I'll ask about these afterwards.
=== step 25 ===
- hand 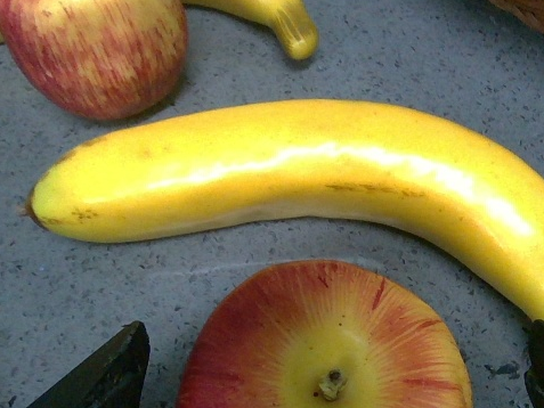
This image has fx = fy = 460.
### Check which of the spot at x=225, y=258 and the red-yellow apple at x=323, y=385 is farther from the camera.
The spot at x=225, y=258

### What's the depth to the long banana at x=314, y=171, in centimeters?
14.7 cm

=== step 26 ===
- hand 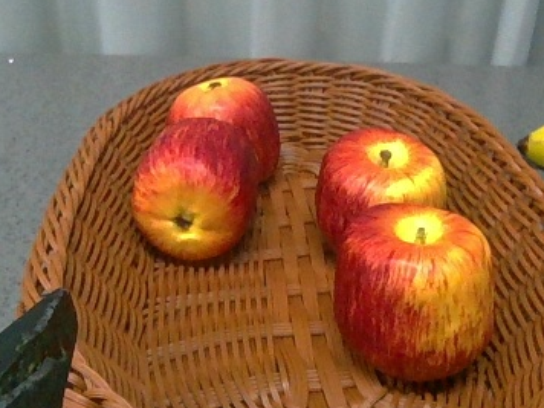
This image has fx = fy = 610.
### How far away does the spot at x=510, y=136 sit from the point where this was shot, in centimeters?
50.0 cm

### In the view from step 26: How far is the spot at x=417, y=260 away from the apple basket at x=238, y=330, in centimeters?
10.0 cm

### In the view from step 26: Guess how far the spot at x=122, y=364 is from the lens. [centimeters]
25.5 cm

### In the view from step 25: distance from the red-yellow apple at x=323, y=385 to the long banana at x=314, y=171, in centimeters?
7.5 cm

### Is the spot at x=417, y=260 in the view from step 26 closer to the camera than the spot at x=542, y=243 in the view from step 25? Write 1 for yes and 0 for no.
0

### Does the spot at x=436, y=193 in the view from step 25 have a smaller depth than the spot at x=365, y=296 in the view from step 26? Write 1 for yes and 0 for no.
1

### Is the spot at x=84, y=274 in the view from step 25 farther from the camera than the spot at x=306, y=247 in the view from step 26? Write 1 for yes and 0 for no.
0

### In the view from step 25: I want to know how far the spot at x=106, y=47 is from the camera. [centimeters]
16.5 cm

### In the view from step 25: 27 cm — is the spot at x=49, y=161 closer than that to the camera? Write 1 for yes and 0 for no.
1

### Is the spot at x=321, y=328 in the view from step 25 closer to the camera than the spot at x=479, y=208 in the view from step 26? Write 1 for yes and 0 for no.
1

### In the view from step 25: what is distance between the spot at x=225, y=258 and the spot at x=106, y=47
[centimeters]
8.5 cm

